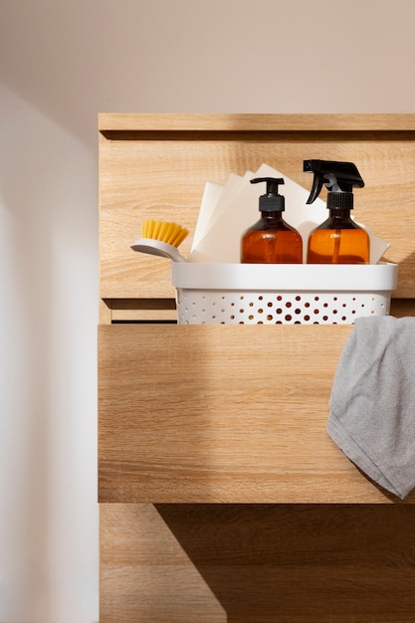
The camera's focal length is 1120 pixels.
Edge to edge, the scrub brush near (161, 239) spans five centimetres.
The longest measurement of the black spray nozzle near (332, 177) is around eight centimetres.
Lengthwise, the basket with holes near (281, 294) comes in at around twenty-eight centimetres.
